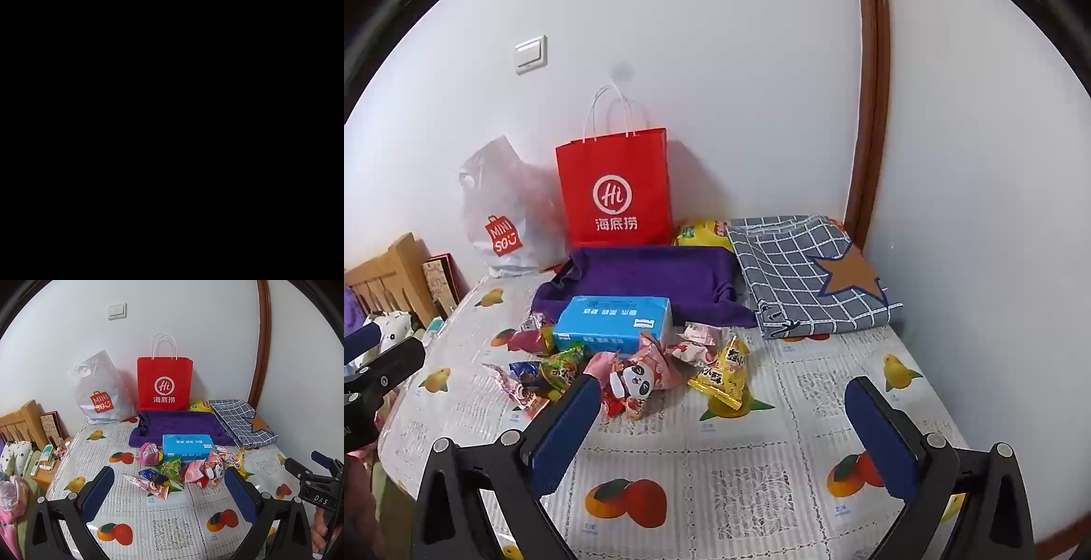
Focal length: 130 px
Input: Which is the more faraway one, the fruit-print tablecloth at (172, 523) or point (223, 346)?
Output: point (223, 346)
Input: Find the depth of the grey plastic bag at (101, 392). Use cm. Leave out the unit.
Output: 46.5
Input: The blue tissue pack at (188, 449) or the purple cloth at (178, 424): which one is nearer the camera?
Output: blue tissue pack
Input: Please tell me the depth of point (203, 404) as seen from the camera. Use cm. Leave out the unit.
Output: 66.2
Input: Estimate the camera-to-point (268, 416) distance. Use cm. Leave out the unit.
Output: 62.8
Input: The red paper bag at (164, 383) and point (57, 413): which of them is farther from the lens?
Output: point (57, 413)
